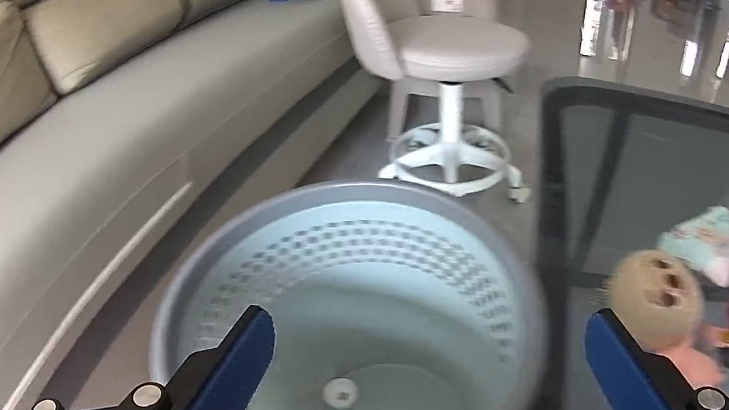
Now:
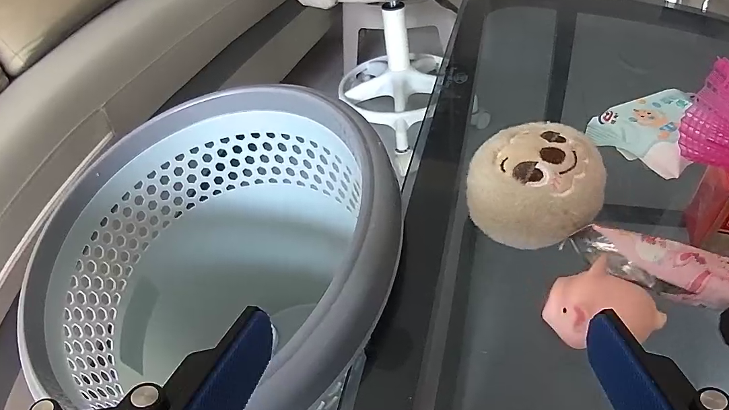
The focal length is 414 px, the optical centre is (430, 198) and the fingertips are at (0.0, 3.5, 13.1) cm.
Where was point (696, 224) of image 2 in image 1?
out of view
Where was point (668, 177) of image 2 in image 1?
[722, 285]
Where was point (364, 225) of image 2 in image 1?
[524, 331]
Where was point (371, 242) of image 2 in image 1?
[533, 348]
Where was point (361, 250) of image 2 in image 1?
[526, 354]
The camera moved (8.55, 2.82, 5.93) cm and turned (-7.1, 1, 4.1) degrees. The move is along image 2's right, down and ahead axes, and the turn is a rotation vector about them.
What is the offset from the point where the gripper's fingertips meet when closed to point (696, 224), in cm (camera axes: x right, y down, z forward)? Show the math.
Match in image 1: out of view, so can't triangulate
Depth by eye ≈ 18.8 cm
Right of the camera ≈ 14.3 cm
Down from the camera ≈ 1.4 cm
From the fingertips = (right, down, depth) - fingertips = (14.3, 1.4, 18.8) - (0.0, 3.5, 13.1) = (14.3, -2.1, 5.7) cm
Between the fingers? no
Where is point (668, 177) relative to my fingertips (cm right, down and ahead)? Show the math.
Match in image 1: (722, 285)
Lens distortion: too large to triangulate
Depth by eye ≈ 19.3 cm
Right of the camera ≈ 12.7 cm
Down from the camera ≈ -1.1 cm
From the fingertips = (right, down, depth) - fingertips = (12.7, -1.1, 19.3) - (0.0, 3.5, 13.1) = (12.7, -4.6, 6.2) cm
Between the fingers? no
